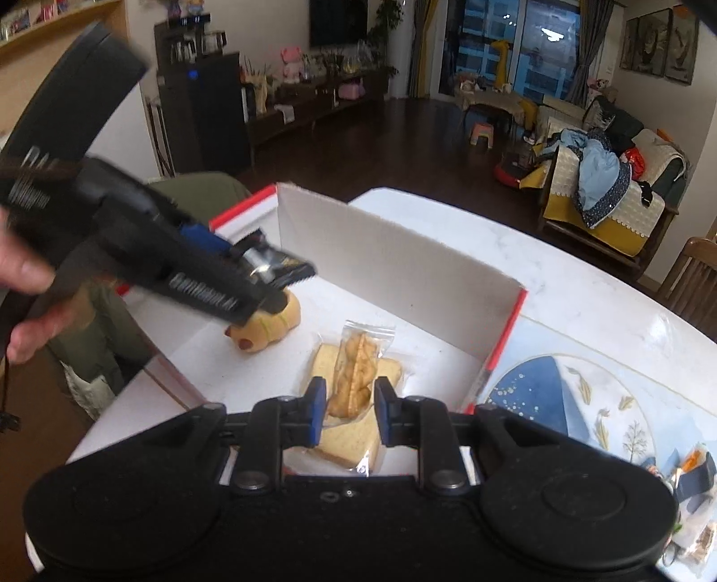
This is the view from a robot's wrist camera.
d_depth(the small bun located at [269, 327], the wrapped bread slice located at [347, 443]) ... 0.06 m
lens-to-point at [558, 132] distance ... 1.75 m
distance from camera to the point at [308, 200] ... 0.33 m
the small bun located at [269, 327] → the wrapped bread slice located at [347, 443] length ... 0.13 m
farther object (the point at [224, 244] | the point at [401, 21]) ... The point at [401, 21]
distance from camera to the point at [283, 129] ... 2.39 m
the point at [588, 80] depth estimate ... 2.65 m
